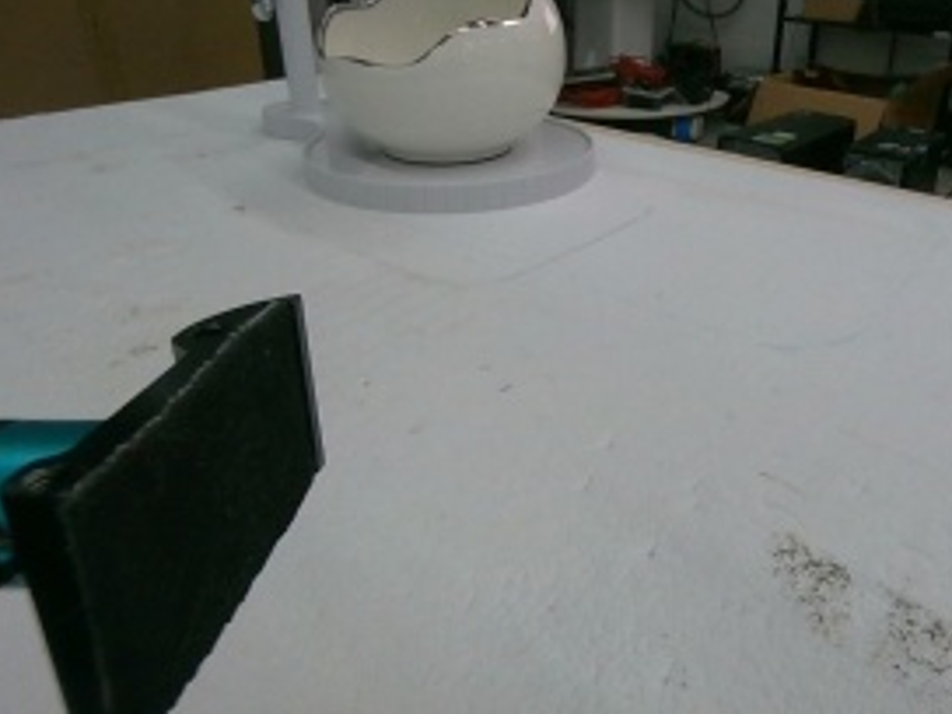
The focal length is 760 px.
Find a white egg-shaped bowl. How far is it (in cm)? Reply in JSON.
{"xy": [439, 57], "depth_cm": 36.3}
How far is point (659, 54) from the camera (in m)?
3.286
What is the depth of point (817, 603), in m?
0.166
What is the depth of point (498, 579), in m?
0.172
